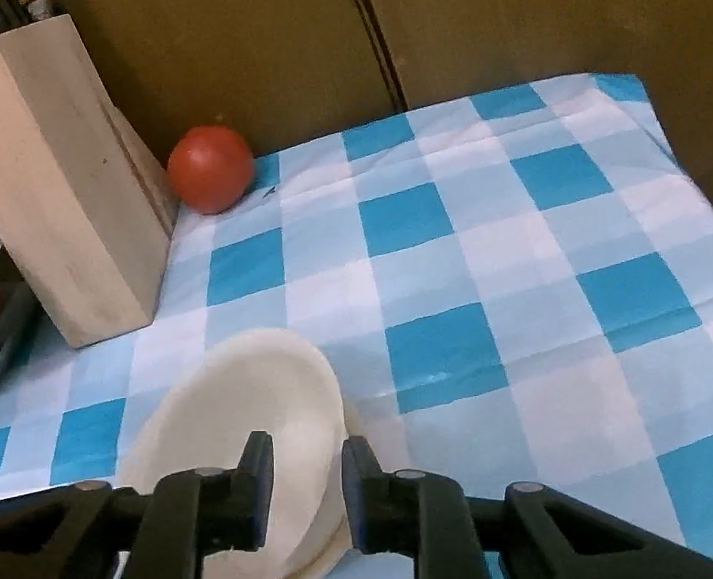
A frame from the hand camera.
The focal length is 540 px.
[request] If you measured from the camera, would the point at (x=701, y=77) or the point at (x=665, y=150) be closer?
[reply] Of the point at (x=701, y=77) and the point at (x=665, y=150), nearest the camera position is the point at (x=665, y=150).
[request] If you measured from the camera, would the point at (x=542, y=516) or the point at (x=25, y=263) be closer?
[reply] Of the point at (x=542, y=516) and the point at (x=25, y=263), nearest the camera position is the point at (x=542, y=516).
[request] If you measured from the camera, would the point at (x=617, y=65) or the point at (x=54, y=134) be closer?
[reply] Of the point at (x=617, y=65) and the point at (x=54, y=134), nearest the camera position is the point at (x=54, y=134).
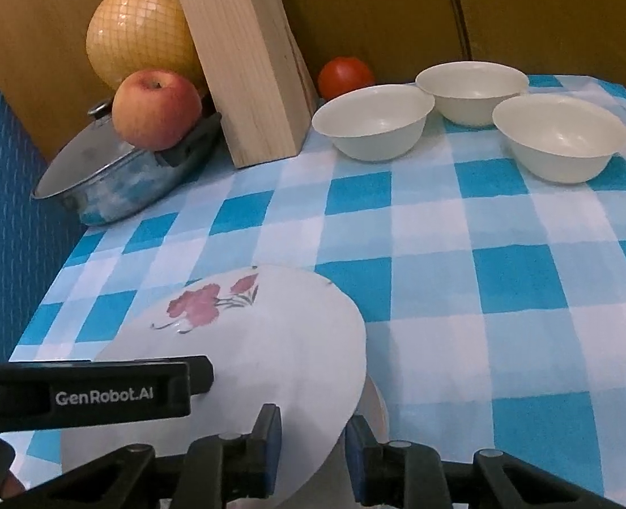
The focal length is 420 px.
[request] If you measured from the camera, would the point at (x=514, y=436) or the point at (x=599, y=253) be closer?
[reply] Of the point at (x=514, y=436) and the point at (x=599, y=253), nearest the camera position is the point at (x=514, y=436).
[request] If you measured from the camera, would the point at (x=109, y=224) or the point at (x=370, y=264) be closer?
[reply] Of the point at (x=109, y=224) and the point at (x=370, y=264), nearest the camera position is the point at (x=370, y=264).
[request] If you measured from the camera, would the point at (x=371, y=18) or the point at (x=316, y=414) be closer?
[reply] Of the point at (x=371, y=18) and the point at (x=316, y=414), nearest the camera position is the point at (x=316, y=414).
